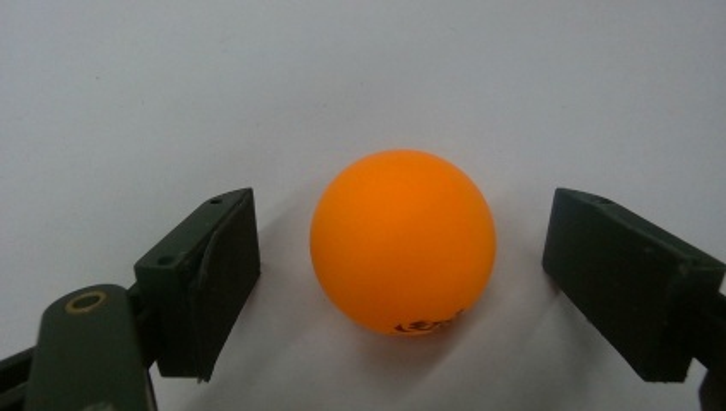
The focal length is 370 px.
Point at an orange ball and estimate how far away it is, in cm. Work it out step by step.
Location: (404, 238)
Edges: (336, 176), (467, 307)
Apparent size = sqrt((467 - 336)**2 + (307 - 176)**2) = 185 px
Physical size ~ 3.7 cm
Depth = focal length * physical size / apparent size = 370 * 3.7 / 185 = 7.4 cm
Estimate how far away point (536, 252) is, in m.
0.10
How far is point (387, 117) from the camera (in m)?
0.12
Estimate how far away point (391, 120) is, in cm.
12.4
